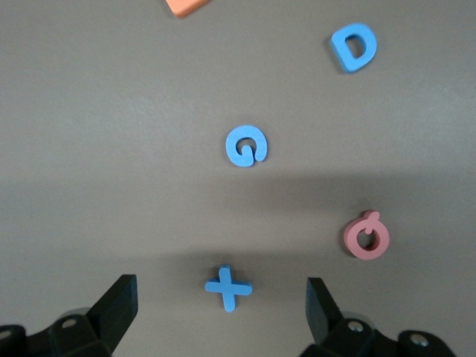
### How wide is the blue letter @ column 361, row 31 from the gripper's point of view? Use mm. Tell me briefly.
Close to 31 millimeters.

